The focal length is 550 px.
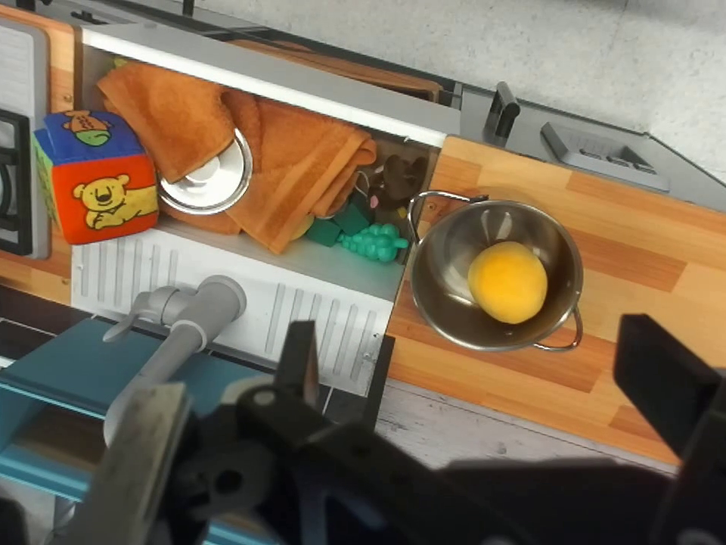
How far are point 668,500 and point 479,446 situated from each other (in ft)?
1.677

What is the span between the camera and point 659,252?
477mm

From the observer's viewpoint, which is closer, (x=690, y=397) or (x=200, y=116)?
(x=690, y=397)

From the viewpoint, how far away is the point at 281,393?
0.386 feet

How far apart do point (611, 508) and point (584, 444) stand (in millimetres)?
550

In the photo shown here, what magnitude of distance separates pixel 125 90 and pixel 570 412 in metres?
0.541

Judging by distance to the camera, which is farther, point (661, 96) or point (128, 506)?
point (661, 96)

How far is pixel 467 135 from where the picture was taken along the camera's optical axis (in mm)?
505

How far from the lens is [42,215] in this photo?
0.568 metres

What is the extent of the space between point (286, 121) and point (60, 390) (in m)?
0.315

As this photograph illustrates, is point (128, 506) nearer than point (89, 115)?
Yes

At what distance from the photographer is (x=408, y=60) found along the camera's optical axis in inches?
39.90

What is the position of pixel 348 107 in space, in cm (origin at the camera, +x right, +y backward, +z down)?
(-1.3, -49.5, -14.7)

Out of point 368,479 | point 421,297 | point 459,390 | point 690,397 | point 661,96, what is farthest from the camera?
point 661,96

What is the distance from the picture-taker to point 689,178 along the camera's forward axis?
0.640 meters

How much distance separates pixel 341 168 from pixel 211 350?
0.789 ft

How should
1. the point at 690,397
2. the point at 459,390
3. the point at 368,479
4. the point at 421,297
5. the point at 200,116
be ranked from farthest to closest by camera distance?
the point at 459,390 → the point at 200,116 → the point at 421,297 → the point at 690,397 → the point at 368,479

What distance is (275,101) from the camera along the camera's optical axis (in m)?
0.559

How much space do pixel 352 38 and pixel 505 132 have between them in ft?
1.656

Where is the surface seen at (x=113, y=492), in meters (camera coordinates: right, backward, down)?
(-0.039, -0.088, 0.034)

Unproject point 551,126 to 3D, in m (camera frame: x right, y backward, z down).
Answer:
(0.241, -0.701, -0.186)

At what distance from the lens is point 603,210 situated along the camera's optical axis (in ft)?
1.549

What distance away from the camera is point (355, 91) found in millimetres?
561
